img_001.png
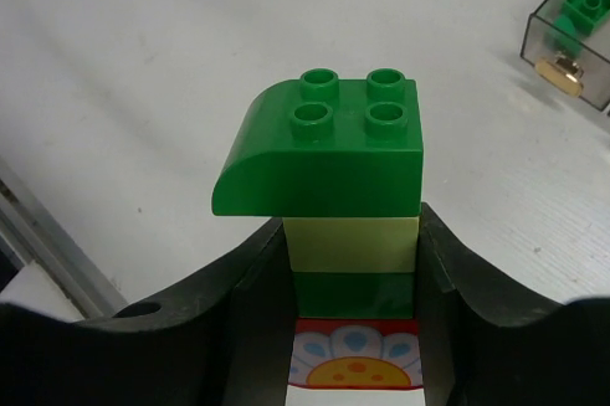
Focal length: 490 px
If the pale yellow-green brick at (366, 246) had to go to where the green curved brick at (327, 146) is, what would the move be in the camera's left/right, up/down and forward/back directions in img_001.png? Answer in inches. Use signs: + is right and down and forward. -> [-0.3, -0.9, -0.5]
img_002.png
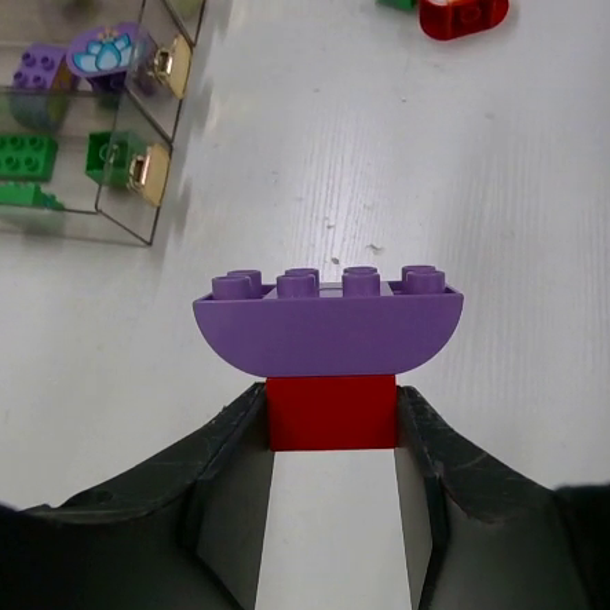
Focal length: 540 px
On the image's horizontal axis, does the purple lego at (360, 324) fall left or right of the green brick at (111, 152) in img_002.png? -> right
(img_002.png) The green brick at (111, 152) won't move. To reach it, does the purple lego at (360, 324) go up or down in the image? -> up
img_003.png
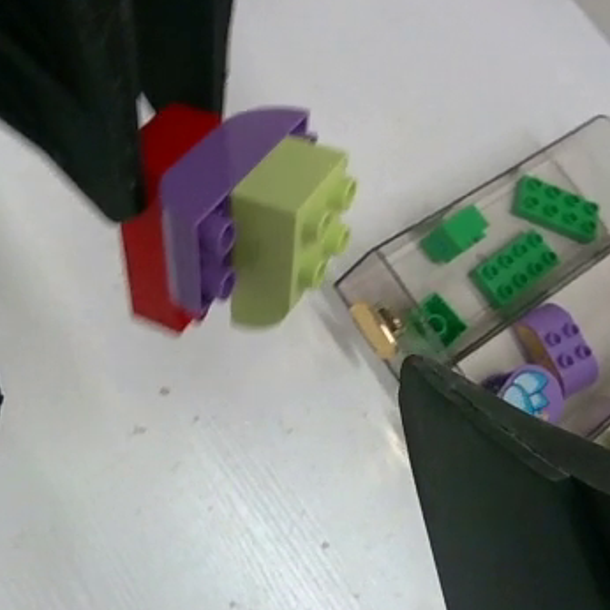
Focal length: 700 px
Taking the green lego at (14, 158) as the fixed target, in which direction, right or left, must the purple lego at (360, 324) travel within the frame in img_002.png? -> left
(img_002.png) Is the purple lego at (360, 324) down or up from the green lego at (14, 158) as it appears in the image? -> down
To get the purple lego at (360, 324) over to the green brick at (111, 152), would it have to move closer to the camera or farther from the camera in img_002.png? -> farther
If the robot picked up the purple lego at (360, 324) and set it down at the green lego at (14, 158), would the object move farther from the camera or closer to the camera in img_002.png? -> farther
